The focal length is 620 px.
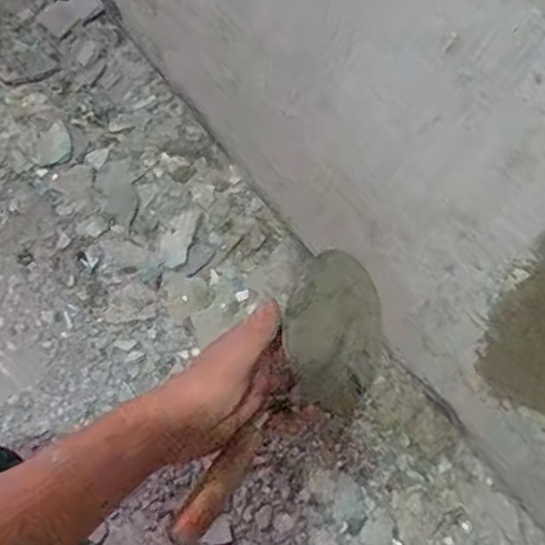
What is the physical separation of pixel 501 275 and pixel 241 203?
0.417m

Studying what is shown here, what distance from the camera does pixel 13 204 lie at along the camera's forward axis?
82.9 cm

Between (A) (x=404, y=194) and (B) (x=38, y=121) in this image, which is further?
(B) (x=38, y=121)

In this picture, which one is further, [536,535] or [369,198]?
[536,535]

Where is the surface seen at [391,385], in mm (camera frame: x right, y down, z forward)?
(145, 139, 770)

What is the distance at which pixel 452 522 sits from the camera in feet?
2.409

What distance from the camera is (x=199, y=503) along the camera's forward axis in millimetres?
438

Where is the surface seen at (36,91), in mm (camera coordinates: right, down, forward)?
(-349, -266, 903)

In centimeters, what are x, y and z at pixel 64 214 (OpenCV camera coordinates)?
(-27.6, -7.7, 81.7)

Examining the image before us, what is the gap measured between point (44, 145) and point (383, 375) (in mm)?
553

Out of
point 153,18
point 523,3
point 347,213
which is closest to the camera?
point 523,3

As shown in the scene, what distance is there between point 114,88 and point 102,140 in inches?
3.62

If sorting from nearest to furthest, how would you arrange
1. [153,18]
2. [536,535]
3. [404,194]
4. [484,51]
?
[484,51], [404,194], [536,535], [153,18]

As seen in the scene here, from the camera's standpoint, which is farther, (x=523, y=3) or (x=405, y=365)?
(x=405, y=365)

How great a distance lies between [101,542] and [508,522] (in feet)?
1.545

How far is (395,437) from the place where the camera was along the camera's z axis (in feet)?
2.469

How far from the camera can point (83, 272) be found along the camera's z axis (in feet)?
2.592

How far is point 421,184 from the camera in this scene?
0.530 metres

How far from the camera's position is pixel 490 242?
50.0 cm

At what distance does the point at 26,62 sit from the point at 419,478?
2.608 ft

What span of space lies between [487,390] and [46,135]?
2.164 ft

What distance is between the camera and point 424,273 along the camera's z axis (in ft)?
1.990

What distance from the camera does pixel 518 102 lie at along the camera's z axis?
1.321ft
